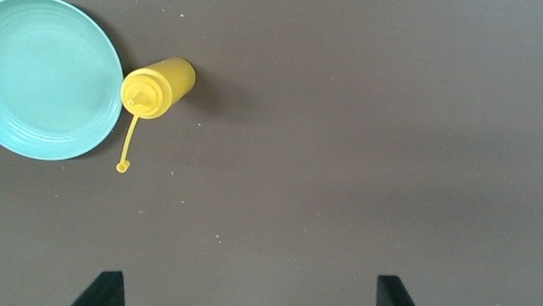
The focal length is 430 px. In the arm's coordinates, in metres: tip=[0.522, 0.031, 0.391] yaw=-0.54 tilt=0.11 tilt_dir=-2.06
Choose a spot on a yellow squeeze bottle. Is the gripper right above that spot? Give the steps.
Yellow squeeze bottle: pixel (154, 86)
Going straight down, the gripper lands at: (269, 106)
Offset right in the picture ≈ -0.100 m
Offset up in the picture ≈ 0.045 m
Picture right, in the arm's axes = (cos(yaw), sin(yaw)) = (cos(-0.54), sin(-0.54)) = (0.858, -0.514)
Picture up, in the arm's axes = (-sin(yaw), cos(yaw)) = (0.514, 0.858)
Move = offset right * picture right + offset up * picture up = -0.100 * (0.858, -0.514) + 0.045 * (0.514, 0.858) = (-0.063, 0.090) m
Target = tip + move = (0.522, 0.031) + (-0.063, 0.090) = (0.459, 0.121) m
Distance to move = sqrt((-0.063)^2 + 0.090^2) = 0.110 m
Lined up (within 0.02 m)? 0.110 >= 0.02, so no
